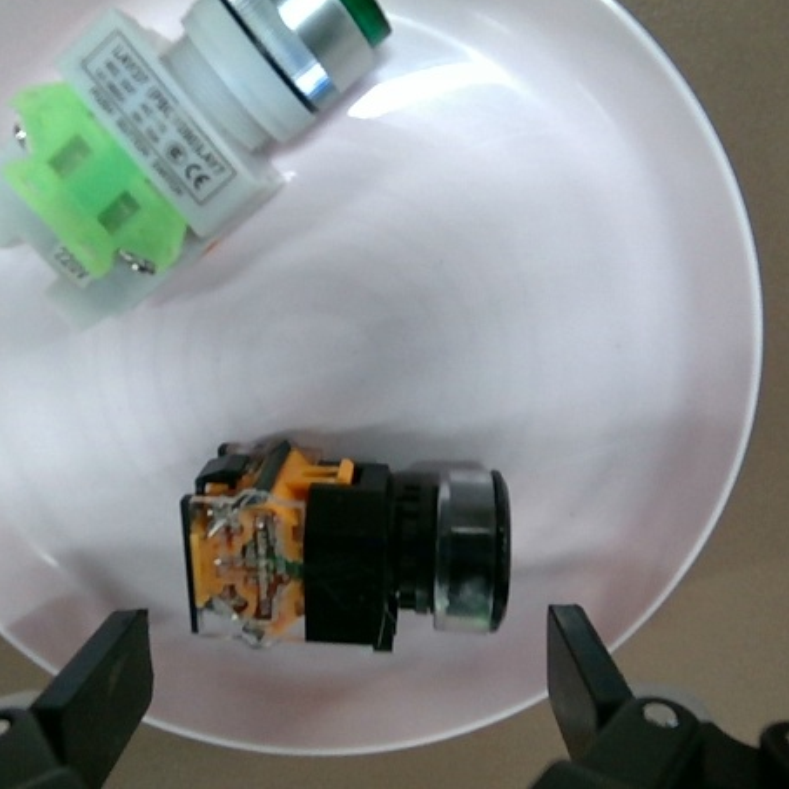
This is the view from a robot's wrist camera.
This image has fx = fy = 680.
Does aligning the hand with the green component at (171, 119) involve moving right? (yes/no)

no

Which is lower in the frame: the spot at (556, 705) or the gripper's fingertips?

The spot at (556, 705) is lower in the frame.

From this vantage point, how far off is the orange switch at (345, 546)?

The orange switch at (345, 546) lies at roughly 13.9 centimetres from the camera.

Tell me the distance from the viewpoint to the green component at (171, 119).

Relative to the camera, the green component at (171, 119) sits at a depth of 11.3 centimetres.

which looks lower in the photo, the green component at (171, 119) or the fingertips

In the photo, the fingertips appear lower than the green component at (171, 119).

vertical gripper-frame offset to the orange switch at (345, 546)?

To line the gripper up with the orange switch at (345, 546) in its own frame, it must move 2.7 centimetres up.

